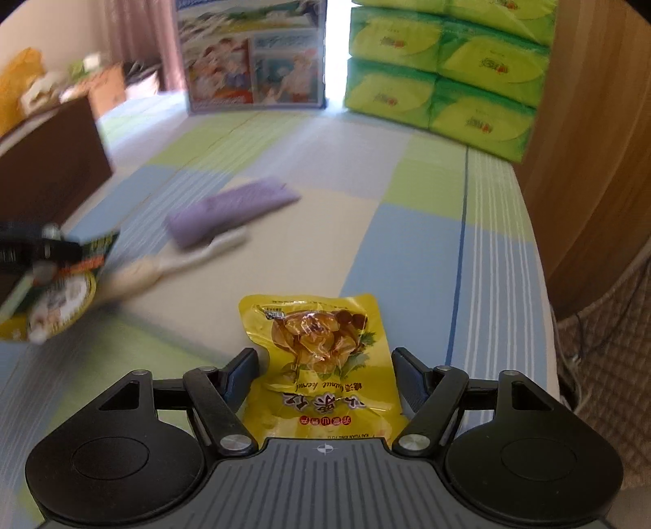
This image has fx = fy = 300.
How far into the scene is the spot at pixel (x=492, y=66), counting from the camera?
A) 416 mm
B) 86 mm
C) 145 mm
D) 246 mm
D
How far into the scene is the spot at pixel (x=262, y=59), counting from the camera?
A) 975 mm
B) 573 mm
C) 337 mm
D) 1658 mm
C
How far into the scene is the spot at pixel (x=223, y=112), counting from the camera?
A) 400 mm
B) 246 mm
A
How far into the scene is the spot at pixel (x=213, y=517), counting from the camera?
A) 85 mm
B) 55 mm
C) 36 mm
C
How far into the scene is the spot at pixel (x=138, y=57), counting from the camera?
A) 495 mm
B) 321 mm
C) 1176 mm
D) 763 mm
C
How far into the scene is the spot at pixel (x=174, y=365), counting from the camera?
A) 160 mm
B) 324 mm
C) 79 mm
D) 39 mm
A
